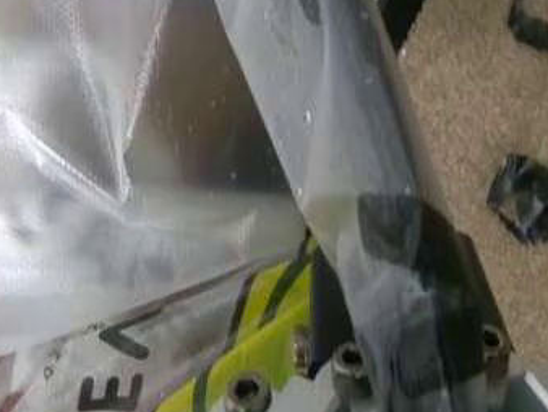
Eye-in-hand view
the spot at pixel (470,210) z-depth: 44 cm.
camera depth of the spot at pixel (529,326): 39 cm.
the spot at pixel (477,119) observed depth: 45 cm.
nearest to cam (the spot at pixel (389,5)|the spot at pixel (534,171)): The spot at pixel (534,171).
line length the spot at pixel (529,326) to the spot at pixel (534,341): 1 cm.
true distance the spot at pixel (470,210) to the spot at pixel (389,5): 16 cm.
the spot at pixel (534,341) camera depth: 39 cm.
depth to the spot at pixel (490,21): 44 cm.
